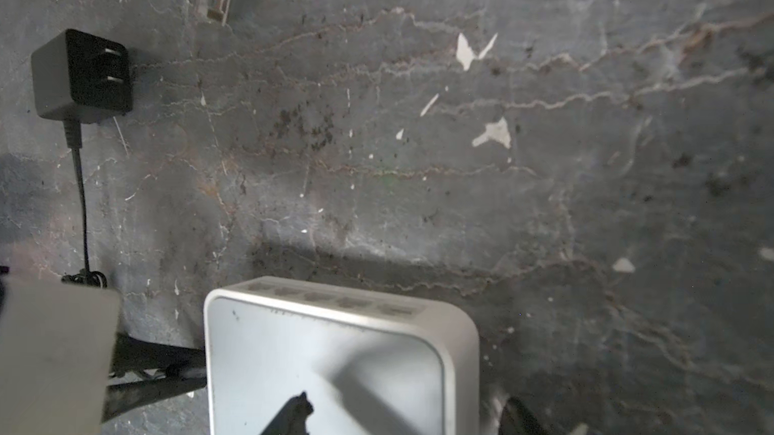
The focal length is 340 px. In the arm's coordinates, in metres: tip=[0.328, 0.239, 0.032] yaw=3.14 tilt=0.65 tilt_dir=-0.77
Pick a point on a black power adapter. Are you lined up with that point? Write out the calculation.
Black power adapter: at (82, 70)
Where the gripper would land if it went straight down: (401, 413)
Error right in the picture ≈ -0.188 m
Error up in the picture ≈ 0.122 m
Picture right, in the arm's axes = (cos(yaw), sin(yaw)) = (cos(3.14), sin(3.14)) = (-1.000, 0.002)
Picture up, in the arm's axes = (-sin(yaw), cos(yaw)) = (-0.002, -1.000)
Move = error right · picture right + error up · picture up = -0.188 · (-1.000, 0.002) + 0.122 · (-0.002, -1.000) = (0.188, -0.122) m
Goal = tip + move = (0.328, 0.239) + (0.188, -0.122) = (0.516, 0.117) m
Distance to move = √(0.188² + (-0.122)²) = 0.224 m
Lined up (within 0.02 m)? 0.224 ≥ 0.02, so no
